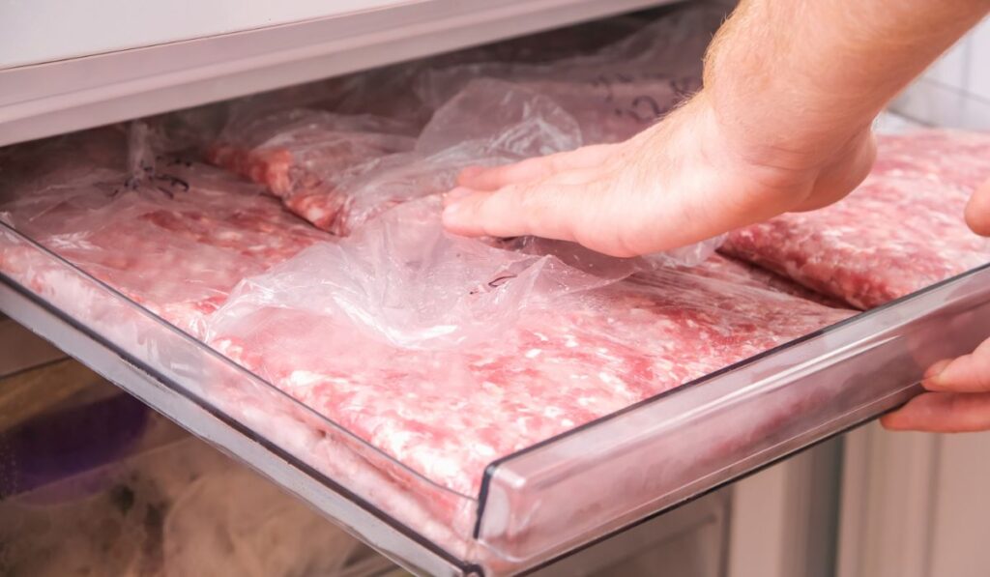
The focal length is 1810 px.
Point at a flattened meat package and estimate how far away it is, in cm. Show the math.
Pixel: (485, 358)
Endpoints: (218, 347), (847, 313)
Size in pixels = sqrt((847 - 218)**2 + (347 - 313)**2) = 630 px
Real size ~ 25.0 cm
Distance = focal length * real size / size in pixels = 1810 * 25.0 / 630 = 71.8 cm
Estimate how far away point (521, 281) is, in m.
0.750
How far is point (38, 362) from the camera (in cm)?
83.9
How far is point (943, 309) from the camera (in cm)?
69.7
